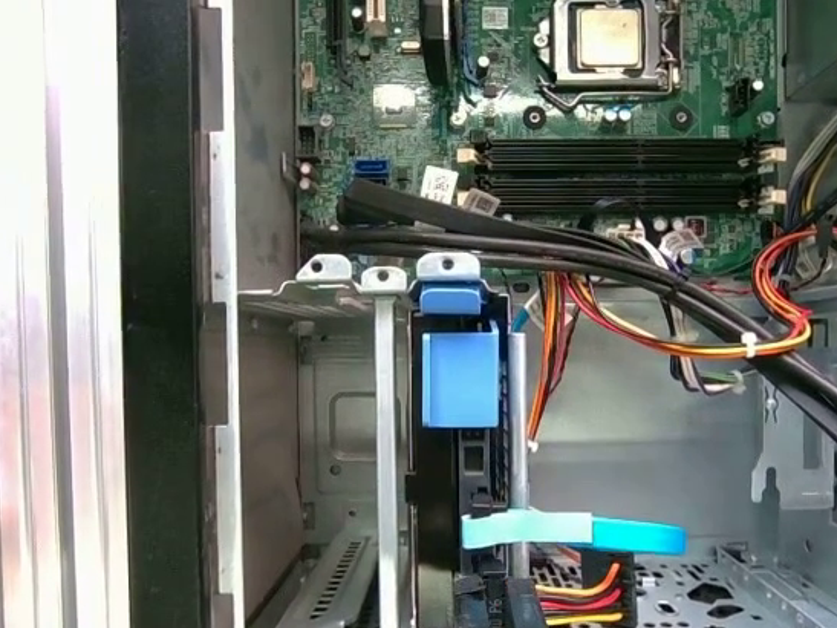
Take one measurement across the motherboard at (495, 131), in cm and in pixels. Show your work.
Physical size ≈ 24.4 cm
Endpoints: (299, 131), (778, 131)
Size in pixels = 778 − 299 = 479 px
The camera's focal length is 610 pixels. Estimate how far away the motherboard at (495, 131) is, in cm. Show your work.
Depth = focal length × physical size / size in pixels = 610 × 24.4 / 479 = 31.1 cm
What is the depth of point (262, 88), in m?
0.254
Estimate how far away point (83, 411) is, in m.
0.325
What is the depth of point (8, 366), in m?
0.324
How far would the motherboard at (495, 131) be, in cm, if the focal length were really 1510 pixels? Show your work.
Depth = focal length × physical size / size in pixels = 1510 × 24.4 / 479 = 76.9 cm
